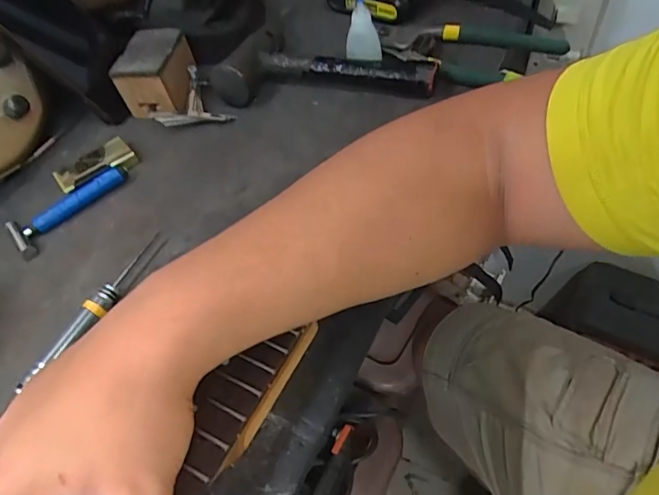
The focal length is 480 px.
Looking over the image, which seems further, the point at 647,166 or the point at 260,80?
the point at 260,80

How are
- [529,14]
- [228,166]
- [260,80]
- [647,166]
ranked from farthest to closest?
[529,14]
[260,80]
[228,166]
[647,166]

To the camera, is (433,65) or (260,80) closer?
(433,65)

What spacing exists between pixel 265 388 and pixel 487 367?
319 millimetres

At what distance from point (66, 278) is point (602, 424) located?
0.478 meters

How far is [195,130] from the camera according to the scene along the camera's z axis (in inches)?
18.18

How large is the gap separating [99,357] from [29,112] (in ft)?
1.058

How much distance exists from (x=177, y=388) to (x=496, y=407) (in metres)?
0.374

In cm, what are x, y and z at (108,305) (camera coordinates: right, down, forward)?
(-16.1, 4.2, 35.2)

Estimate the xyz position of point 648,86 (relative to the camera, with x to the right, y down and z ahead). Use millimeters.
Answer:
(157, -79, 238)

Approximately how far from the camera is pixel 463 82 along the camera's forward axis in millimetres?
452

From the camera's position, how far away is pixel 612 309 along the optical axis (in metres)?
0.825

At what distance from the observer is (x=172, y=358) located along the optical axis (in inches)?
9.56

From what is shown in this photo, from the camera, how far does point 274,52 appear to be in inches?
19.35

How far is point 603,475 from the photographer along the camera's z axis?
419mm

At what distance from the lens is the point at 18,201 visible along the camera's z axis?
0.444 metres

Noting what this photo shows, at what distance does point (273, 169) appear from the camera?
42.1 cm

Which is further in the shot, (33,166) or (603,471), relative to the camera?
(33,166)

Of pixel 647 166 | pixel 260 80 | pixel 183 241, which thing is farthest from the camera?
pixel 260 80

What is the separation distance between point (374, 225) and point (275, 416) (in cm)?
13.3

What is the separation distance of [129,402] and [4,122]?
347mm

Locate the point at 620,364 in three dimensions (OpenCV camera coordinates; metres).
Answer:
(0.284, 0.114, 0.471)

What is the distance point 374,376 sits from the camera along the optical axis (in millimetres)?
666
